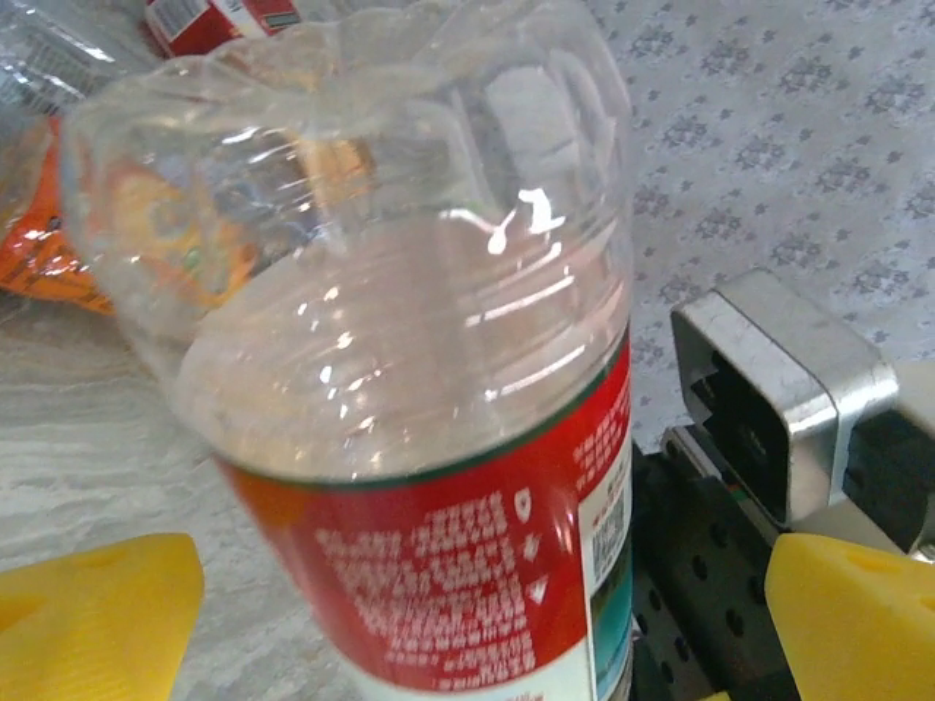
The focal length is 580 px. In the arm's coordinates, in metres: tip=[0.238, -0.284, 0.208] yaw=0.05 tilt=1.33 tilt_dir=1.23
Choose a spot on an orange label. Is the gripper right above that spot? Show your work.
Orange label: pixel (40, 269)
Spot straight below the gripper: left of the image
Error right in the image ≈ -0.048 m, ignoring height (the point only appears right of the landing spot because of the viewpoint)
Error up in the image ≈ 0.113 m
Image right, in the arm's axes = (cos(yaw), sin(yaw)) = (cos(0.05), sin(0.05)) = (0.999, 0.050)
Image up, in the arm's axes = (-sin(yaw), cos(yaw)) = (-0.050, 0.999)
Move = error right · image right + error up · image up = -0.048 · (0.999, 0.050) + 0.113 · (-0.050, 0.999) = (-0.054, 0.110) m
New position = tip + move = (0.238, -0.284) + (-0.054, 0.110) = (0.184, -0.174) m
Distance to move = √((-0.054)² + 0.110²) = 0.123 m
Lined up (within 0.02 m)? 0.123 ≥ 0.02, so no
